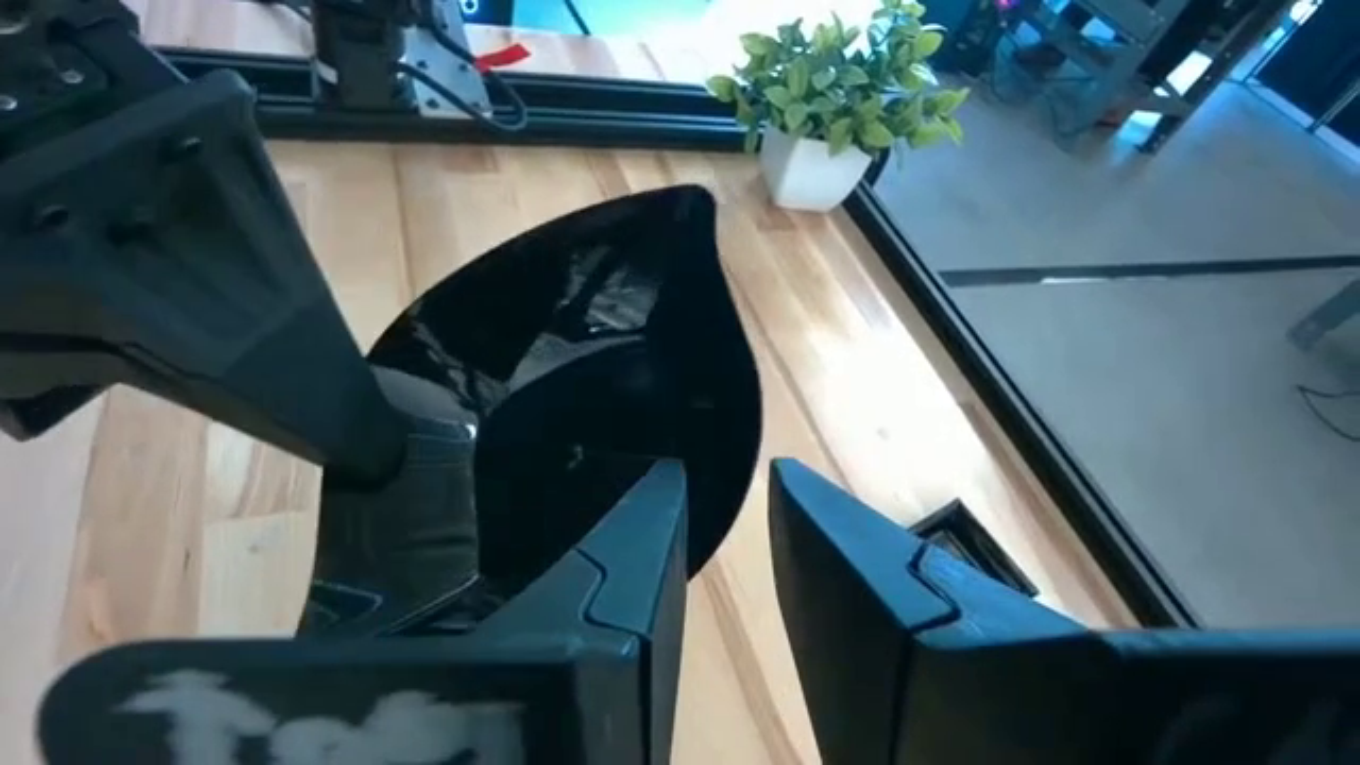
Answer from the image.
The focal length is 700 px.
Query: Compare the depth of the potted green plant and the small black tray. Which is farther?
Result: potted green plant
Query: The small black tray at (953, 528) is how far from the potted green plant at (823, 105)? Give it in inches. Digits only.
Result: 11.2
